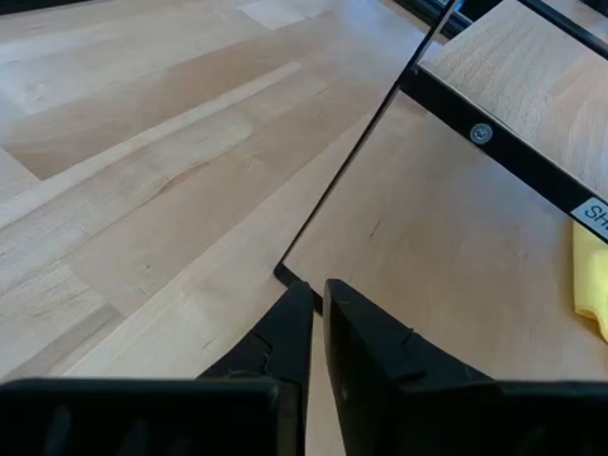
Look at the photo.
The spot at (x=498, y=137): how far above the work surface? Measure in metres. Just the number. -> 0.144
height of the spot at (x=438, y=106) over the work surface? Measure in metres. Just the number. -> 0.142
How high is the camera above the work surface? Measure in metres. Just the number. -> 0.202
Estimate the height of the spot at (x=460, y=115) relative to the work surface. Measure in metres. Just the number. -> 0.143
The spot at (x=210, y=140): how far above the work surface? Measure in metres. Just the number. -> 0.000
